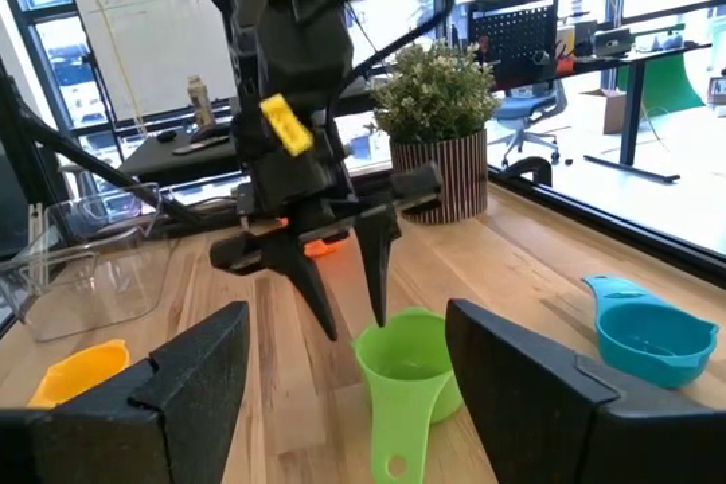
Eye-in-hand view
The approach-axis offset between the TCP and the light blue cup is 17.3 cm.
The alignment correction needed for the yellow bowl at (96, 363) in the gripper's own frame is 20.2 cm to the left and 17.8 cm down.
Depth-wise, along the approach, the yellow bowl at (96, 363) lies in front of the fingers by 22.7 cm.
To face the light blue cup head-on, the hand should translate 23.7 cm to the right and 11.9 cm down.
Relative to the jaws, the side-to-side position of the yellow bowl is 20.2 cm to the left.
